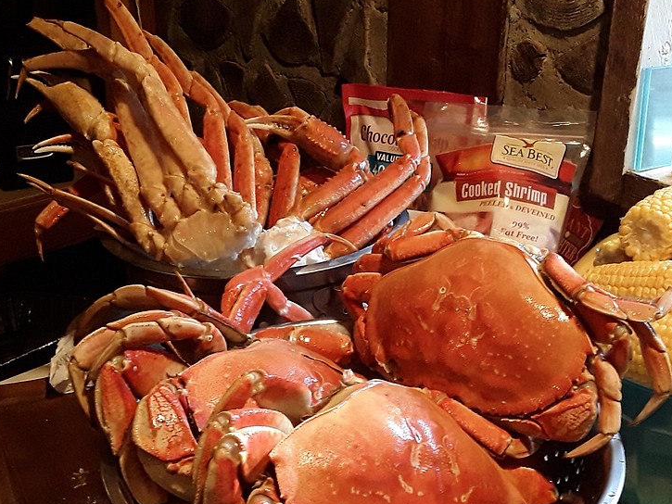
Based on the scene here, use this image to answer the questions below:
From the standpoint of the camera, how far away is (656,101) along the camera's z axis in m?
1.05

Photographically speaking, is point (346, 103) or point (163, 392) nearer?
point (163, 392)

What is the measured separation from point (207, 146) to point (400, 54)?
1.44 feet

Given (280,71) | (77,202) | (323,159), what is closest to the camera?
(77,202)

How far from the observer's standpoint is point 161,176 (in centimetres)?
108

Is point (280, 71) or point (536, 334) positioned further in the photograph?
point (280, 71)

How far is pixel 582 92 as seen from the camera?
1088 millimetres

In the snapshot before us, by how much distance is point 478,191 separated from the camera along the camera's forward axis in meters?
1.14

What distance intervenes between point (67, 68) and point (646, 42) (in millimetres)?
800

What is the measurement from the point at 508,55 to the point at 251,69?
2.41 feet

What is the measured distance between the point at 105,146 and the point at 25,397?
35 cm

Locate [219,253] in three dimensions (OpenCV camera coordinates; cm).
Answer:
(-15, 0, 99)

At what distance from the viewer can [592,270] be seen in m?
0.82

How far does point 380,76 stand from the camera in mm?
1473

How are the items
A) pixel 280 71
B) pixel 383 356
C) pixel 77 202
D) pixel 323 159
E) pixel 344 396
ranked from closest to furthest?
pixel 344 396 → pixel 383 356 → pixel 77 202 → pixel 323 159 → pixel 280 71

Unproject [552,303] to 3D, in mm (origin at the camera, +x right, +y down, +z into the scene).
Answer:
(180, 42, 622)

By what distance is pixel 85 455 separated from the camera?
2.88ft

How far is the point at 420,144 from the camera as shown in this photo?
1.14 m

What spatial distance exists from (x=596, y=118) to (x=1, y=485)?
2.88 ft

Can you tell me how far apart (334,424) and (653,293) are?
1.27ft

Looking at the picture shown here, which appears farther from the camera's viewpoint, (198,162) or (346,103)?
(346,103)

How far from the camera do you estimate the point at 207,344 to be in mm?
662

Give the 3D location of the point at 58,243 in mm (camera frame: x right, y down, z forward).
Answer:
(-587, -16, 1689)
